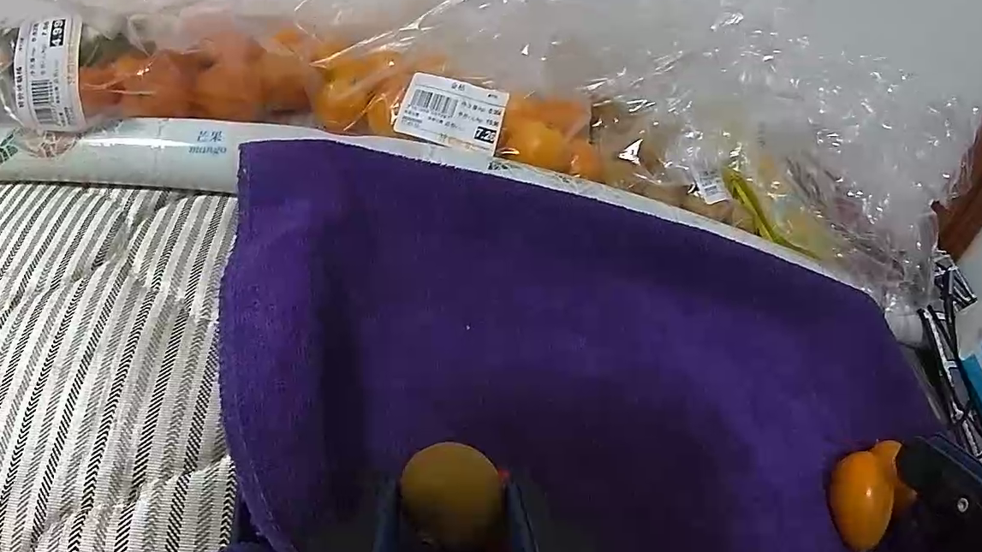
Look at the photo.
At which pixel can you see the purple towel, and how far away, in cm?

column 588, row 315, 21 centimetres

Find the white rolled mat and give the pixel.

column 92, row 157

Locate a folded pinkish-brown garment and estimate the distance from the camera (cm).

Can't see any folded pinkish-brown garment

